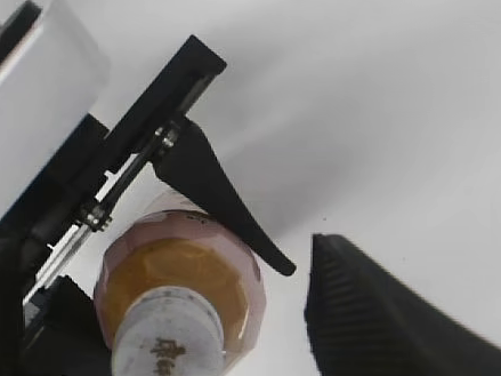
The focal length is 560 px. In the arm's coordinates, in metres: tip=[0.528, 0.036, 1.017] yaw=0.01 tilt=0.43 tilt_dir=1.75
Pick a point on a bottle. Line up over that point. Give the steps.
Bottle: at (179, 293)
Where the gripper would land: (181, 232)
Offset right in the picture ≈ 0.001 m
Offset up in the picture ≈ -0.014 m
Picture right, in the arm's axes = (cos(yaw), sin(yaw)) = (cos(0.01), sin(0.01)) = (1.000, 0.010)
Picture up, in the arm's axes = (-sin(yaw), cos(yaw)) = (-0.010, 1.000)
Move = offset right * picture right + offset up * picture up = 0.001 * (1.000, 0.010) + (-0.014) * (-0.010, 1.000) = (0.001, -0.014) m
Target = tip + move = (0.528, 0.036) + (0.001, -0.014) = (0.529, 0.022) m
Length of the move = sqrt(0.001^2 + (-0.014)^2) = 0.014 m
Already lined up (within 0.02 m)? 0.014 < 0.02, so yes
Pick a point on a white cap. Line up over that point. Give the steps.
White cap: at (169, 338)
Where the gripper would land: (181, 232)
Offset right in the picture ≈ -0.002 m
Offset up in the picture ≈ -0.022 m
Picture right, in the arm's axes = (cos(yaw), sin(yaw)) = (cos(0.01), sin(0.01)) = (1.000, 0.010)
Picture up, in the arm's axes = (-sin(yaw), cos(yaw)) = (-0.010, 1.000)
Move = offset right * picture right + offset up * picture up = -0.002 * (1.000, 0.010) + (-0.022) * (-0.010, 1.000) = (-0.002, -0.022) m
Target = tip + move = (0.528, 0.036) + (-0.002, -0.022) = (0.526, 0.014) m
Length of the move = sqrt((-0.002)^2 + (-0.022)^2) = 0.022 m
Already lined up (within 0.02 m)? 0.022 >= 0.02, so no
